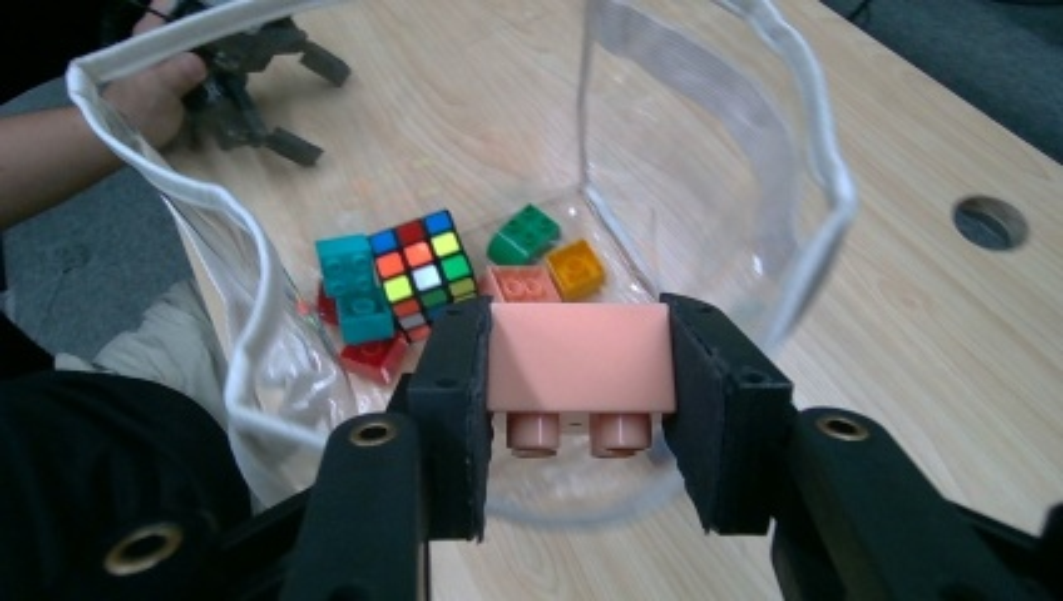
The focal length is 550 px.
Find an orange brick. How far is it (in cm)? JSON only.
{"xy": [575, 266], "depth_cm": 37.1}
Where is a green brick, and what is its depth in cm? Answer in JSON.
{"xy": [527, 231], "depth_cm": 38.4}
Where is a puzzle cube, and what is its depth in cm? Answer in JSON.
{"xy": [419, 269], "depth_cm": 33.3}
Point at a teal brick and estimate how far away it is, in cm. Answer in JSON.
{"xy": [352, 286], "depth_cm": 34.2}
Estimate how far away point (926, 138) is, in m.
0.429
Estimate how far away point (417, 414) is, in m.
0.072
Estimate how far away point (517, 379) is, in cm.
9.4
